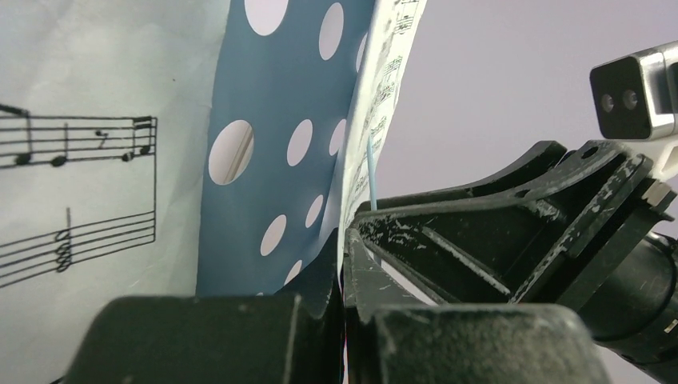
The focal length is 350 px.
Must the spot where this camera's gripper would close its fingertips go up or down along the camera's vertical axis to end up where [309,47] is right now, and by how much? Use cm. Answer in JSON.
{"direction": "up", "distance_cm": 7.2}

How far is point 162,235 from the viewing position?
8.3 cm

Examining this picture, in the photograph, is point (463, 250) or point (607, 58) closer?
point (463, 250)

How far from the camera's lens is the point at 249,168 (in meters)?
0.115

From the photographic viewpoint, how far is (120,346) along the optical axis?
3.1cm

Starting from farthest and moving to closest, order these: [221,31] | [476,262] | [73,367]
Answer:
[476,262] → [221,31] → [73,367]

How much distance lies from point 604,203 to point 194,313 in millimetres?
161

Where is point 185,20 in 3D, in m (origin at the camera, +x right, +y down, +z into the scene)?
(-0.032, -0.035, 0.069)

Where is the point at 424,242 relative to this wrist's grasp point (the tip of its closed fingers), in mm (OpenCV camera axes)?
(38, 5, 17)

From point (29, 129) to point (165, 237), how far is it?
41 mm

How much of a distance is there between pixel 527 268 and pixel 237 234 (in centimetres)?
12.5

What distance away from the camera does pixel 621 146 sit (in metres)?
0.140

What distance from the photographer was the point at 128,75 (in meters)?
0.060

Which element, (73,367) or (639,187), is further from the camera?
(639,187)

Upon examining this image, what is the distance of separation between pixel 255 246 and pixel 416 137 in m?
0.517

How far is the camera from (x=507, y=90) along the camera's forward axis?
55.3cm

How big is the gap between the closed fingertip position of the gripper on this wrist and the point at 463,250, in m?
0.058

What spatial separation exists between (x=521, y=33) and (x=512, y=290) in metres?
0.523

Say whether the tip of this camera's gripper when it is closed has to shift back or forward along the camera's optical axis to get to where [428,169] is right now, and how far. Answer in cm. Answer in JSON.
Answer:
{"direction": "forward", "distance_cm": 46.4}

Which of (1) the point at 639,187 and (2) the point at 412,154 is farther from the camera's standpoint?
(2) the point at 412,154

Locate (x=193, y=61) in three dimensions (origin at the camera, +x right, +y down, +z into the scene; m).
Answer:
(-0.033, -0.028, 0.074)

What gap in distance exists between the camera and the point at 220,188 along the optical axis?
0.335 ft

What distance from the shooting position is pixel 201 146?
3.43 inches

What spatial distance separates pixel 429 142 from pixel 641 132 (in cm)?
44.6

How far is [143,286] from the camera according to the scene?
0.081 m

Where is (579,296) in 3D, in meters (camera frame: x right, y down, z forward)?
(0.099, 0.044, 0.144)

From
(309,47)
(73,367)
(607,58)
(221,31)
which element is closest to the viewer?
(73,367)
